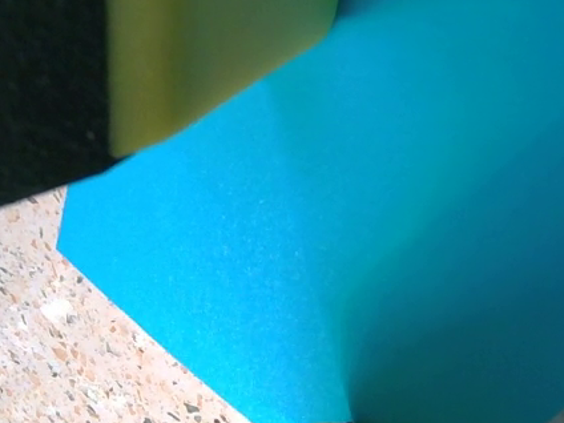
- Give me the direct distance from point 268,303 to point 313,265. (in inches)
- 0.5 in.
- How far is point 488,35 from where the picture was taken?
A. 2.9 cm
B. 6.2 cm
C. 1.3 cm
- B. 6.2 cm
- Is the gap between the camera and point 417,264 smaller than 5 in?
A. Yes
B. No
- A. Yes
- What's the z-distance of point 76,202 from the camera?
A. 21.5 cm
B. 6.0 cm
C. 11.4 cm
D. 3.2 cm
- C. 11.4 cm
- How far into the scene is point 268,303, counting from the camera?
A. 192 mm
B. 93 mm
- B. 93 mm
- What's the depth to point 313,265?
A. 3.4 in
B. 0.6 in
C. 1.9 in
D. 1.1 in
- A. 3.4 in
